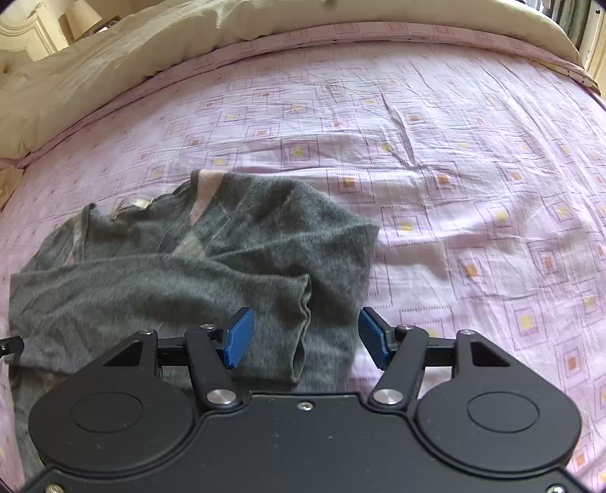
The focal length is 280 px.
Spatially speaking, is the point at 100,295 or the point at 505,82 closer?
the point at 100,295

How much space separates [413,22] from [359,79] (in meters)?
0.209

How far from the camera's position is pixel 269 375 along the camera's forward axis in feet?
0.504

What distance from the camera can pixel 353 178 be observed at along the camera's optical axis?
22.2cm

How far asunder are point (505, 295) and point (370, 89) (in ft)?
0.852

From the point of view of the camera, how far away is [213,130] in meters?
0.290

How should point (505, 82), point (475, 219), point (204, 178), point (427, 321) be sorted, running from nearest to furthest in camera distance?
1. point (427, 321)
2. point (475, 219)
3. point (204, 178)
4. point (505, 82)

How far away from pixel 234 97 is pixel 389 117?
0.202 meters

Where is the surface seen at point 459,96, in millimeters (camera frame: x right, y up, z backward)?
(180, 182, -264)

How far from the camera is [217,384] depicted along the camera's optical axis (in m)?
0.061

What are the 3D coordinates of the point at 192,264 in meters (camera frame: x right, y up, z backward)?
(-0.087, -0.011, -0.200)

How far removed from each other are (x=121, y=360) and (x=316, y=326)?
118 millimetres

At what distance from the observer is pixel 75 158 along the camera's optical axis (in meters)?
0.362

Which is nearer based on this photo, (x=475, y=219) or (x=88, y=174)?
(x=475, y=219)

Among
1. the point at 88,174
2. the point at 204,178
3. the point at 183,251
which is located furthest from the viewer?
the point at 88,174

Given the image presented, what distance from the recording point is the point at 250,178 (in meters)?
0.227

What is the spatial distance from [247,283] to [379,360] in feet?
0.362

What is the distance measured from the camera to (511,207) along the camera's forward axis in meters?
0.189

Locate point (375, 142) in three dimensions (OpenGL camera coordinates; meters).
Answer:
(0.062, 0.099, -0.241)

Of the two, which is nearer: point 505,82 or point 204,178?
point 204,178

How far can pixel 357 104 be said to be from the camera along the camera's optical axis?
0.273 metres

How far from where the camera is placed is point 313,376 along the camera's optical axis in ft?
0.507

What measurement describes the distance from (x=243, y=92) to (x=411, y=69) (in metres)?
0.225
